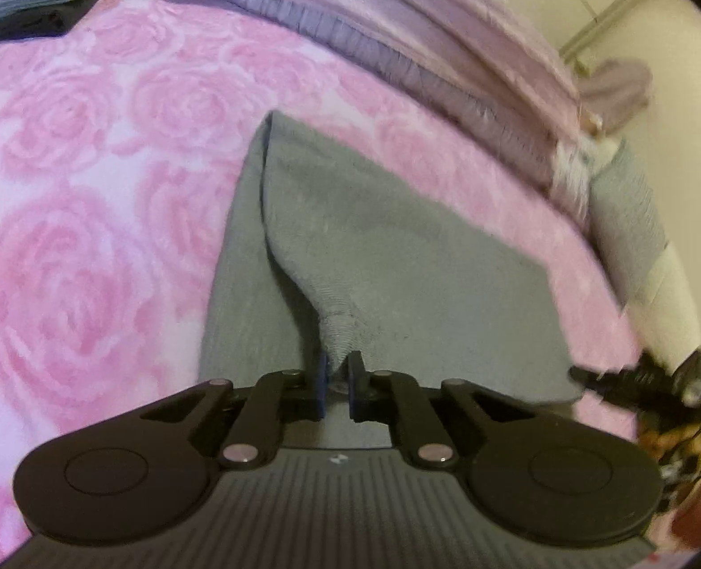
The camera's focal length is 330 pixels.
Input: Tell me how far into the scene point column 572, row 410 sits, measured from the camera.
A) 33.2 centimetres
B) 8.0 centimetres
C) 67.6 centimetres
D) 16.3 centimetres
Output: A
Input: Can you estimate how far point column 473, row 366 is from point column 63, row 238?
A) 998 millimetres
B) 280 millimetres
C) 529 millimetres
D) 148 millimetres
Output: B
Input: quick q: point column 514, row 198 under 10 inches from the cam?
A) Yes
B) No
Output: B
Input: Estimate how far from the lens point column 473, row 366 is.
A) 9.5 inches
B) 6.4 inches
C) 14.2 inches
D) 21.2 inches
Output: A
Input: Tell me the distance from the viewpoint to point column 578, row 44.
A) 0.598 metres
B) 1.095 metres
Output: B
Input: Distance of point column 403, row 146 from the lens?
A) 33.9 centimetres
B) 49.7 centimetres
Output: A
